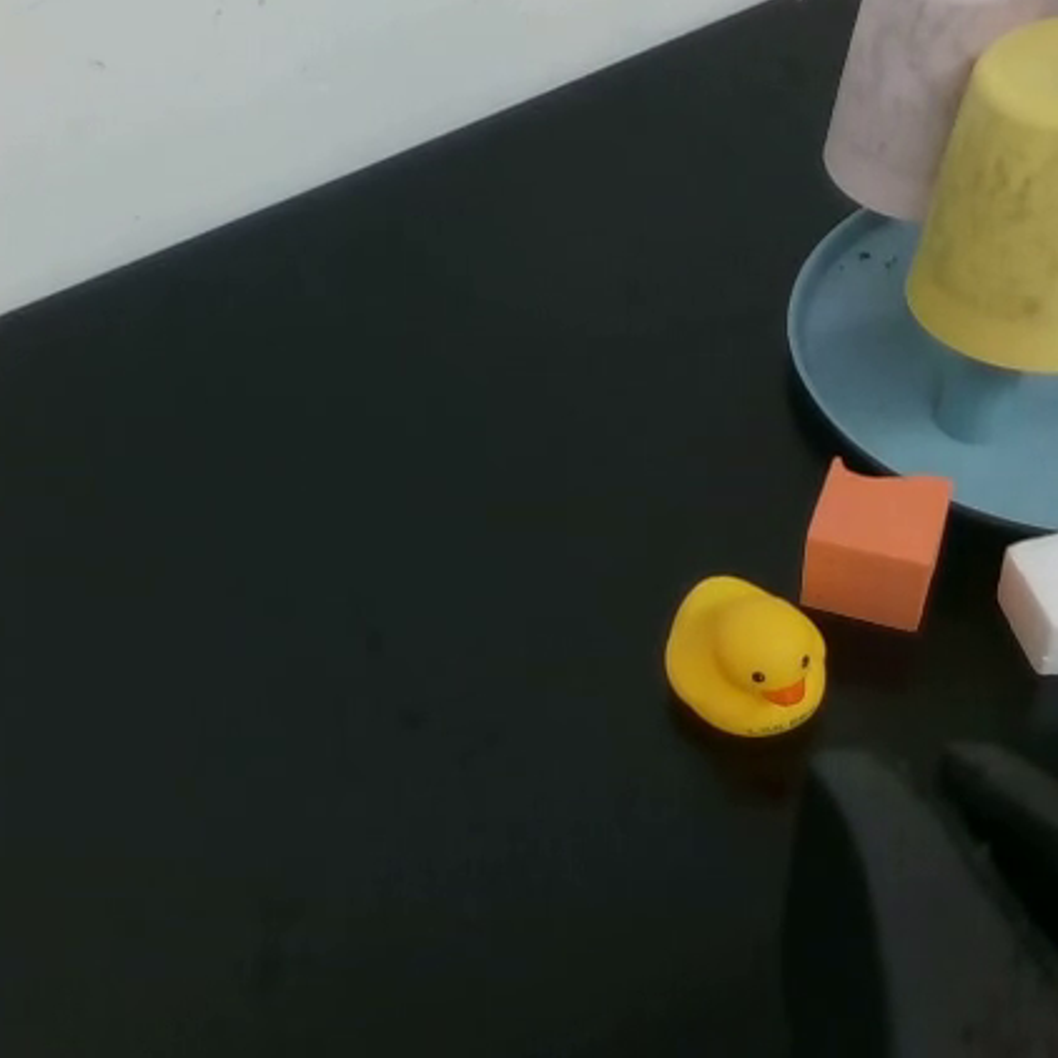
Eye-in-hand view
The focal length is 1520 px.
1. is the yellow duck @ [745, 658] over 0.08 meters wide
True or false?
False
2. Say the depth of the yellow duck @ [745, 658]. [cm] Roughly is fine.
Approximately 45 centimeters
